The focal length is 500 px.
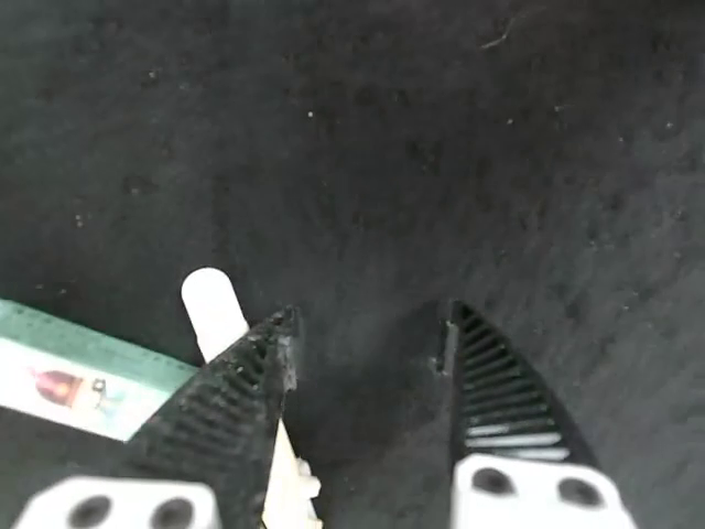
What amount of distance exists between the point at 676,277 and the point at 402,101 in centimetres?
9.2

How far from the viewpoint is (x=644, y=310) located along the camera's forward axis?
0.142 meters

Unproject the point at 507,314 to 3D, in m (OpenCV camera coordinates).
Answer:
(0.045, 0.015, 0.138)

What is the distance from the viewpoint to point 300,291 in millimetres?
130

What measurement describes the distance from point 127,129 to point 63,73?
1.6cm

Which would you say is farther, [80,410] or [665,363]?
[665,363]

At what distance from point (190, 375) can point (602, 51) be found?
0.125 meters

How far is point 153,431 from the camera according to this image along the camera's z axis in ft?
0.290

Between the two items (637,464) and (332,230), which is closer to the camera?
(332,230)

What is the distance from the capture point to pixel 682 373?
0.494 ft

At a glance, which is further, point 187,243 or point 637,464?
point 637,464

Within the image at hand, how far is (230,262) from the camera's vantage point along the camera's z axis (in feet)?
0.410

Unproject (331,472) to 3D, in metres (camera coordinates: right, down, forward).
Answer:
(-0.005, 0.064, 0.151)

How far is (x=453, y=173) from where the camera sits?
12.3cm

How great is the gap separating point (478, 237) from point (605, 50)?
5.1 cm

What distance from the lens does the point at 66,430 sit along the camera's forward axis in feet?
0.449

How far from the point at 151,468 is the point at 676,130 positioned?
0.454 ft

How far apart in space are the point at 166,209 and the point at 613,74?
0.110 meters

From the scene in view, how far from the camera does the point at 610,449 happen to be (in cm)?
15.8

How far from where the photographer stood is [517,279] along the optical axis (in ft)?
0.442

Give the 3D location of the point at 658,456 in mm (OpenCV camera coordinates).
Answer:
(101, 64, 161)
